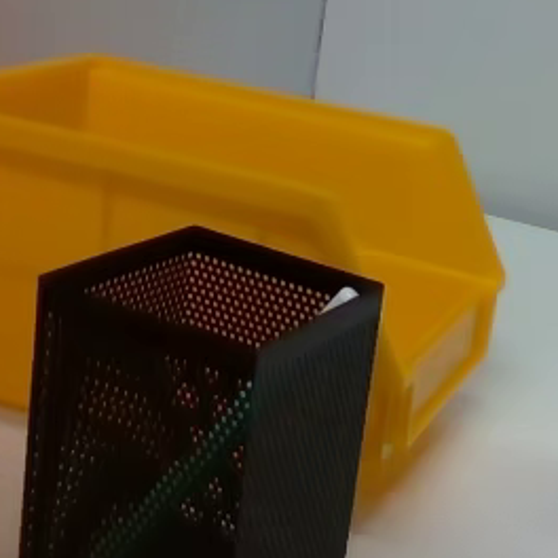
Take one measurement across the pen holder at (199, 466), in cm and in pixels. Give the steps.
Physical span ≈ 9.9 cm
Edge pixels: (29, 438), (355, 487)
Apparent span = √((355 − 29)² + (487 − 438)²) = 330 px
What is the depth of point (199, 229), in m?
0.414
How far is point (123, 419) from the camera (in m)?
0.348
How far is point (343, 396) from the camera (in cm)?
37.8
